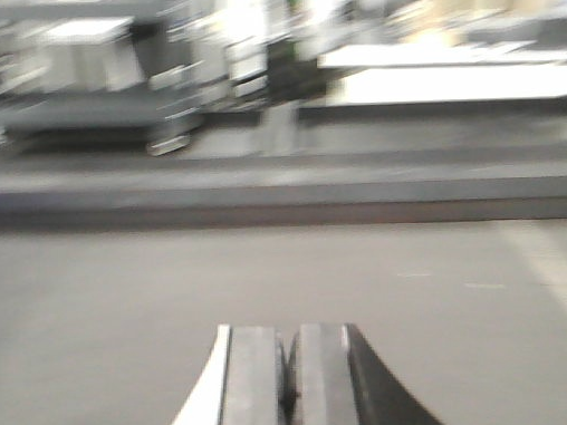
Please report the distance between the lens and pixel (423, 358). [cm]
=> about 63.3 cm
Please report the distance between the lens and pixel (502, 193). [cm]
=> about 94.1 cm
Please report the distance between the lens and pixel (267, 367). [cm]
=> about 10.0 cm
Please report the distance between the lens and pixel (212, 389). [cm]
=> about 9.6 cm
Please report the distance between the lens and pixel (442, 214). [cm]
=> about 94.4 cm
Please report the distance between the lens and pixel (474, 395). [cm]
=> about 57.6 cm
